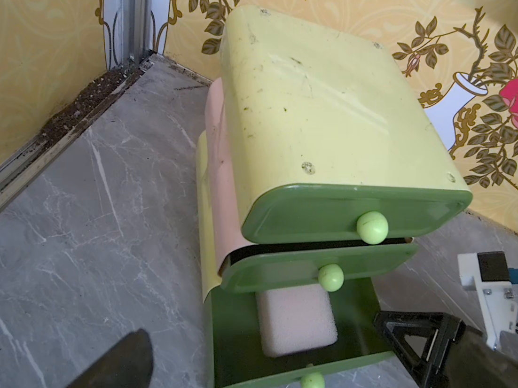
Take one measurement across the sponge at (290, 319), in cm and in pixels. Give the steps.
Real size ≈ 7.3 cm
Endpoints: (259, 326), (332, 312)
Size in pixels = √((332 − 259)² + (326 − 312)²) = 74 px
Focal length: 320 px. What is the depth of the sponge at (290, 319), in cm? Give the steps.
Distance from the camera = focal length × real size / size in pixels = 320 × 7.3 / 74 = 31.6 cm
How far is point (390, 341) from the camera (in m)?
0.274
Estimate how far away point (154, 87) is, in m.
0.510
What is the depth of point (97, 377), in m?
0.074
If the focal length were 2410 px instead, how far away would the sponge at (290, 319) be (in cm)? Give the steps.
Distance from the camera = focal length × real size / size in pixels = 2410 × 7.3 / 74 = 237.7 cm
